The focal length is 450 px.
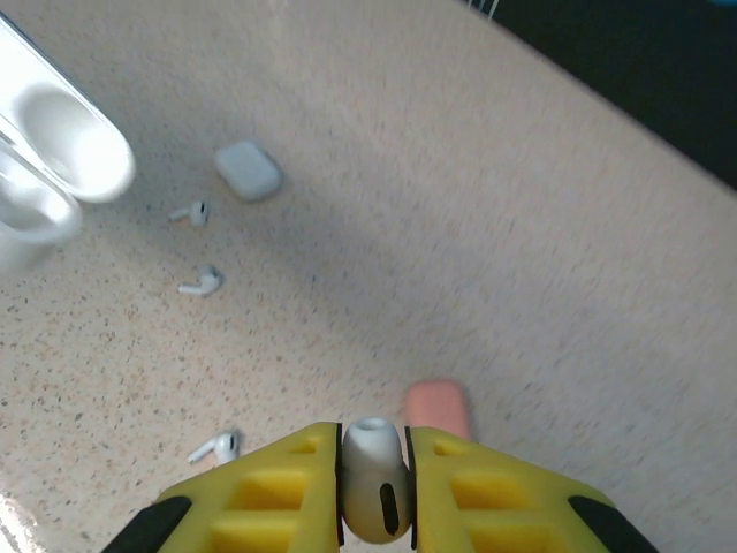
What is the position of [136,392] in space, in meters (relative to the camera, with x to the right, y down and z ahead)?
(-0.163, 0.078, 0.312)

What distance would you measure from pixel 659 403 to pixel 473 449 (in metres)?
0.380

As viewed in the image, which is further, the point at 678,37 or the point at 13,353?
the point at 678,37

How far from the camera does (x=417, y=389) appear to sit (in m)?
0.329

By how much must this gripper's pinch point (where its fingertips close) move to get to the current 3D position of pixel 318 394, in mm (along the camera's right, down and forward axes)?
(-40, 49, 240)

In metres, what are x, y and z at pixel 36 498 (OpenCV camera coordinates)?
(-0.205, 0.133, 0.274)

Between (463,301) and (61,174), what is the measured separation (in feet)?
1.056

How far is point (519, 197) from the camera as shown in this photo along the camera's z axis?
460 mm

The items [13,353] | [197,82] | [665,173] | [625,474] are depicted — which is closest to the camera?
[13,353]

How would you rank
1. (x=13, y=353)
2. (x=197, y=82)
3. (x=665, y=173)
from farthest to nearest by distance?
(x=665, y=173), (x=197, y=82), (x=13, y=353)

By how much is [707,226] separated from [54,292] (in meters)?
0.628

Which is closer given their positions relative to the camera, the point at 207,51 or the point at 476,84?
the point at 207,51

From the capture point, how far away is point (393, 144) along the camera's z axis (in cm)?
46.7

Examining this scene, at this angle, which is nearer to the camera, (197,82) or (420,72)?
(197,82)

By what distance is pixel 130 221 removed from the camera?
37.5cm

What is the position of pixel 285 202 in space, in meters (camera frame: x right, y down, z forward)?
(-0.077, -0.072, 0.410)

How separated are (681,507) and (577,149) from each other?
0.366 m

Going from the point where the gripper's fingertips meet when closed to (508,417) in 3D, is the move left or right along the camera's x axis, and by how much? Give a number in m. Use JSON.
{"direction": "right", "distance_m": 0.105}

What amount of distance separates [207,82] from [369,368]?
1.124 ft

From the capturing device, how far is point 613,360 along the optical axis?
387 millimetres

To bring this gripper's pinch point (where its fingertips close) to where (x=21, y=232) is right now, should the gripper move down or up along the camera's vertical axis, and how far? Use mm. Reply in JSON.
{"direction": "up", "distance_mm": 46}

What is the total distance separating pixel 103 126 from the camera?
114mm

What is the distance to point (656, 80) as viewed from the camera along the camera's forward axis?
1.682 ft

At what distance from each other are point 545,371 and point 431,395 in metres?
0.111

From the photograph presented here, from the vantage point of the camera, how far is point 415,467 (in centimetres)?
7.3

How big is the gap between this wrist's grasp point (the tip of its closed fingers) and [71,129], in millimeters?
108

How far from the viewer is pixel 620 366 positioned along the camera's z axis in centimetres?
38.5
